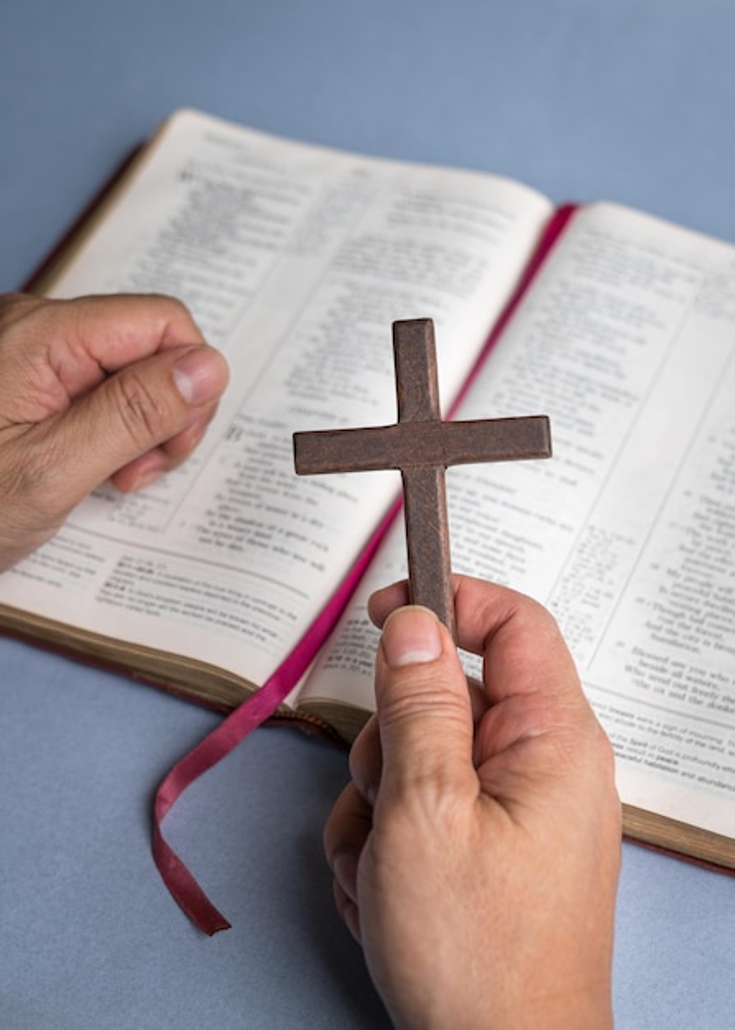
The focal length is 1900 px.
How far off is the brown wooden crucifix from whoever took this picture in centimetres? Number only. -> 57.0
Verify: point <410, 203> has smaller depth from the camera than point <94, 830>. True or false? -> false
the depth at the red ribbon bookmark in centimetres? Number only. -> 64.7
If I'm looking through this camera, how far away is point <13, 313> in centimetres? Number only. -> 68.7
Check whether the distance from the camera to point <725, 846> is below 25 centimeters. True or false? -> false
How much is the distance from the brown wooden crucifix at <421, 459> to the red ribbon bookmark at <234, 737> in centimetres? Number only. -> 13.5
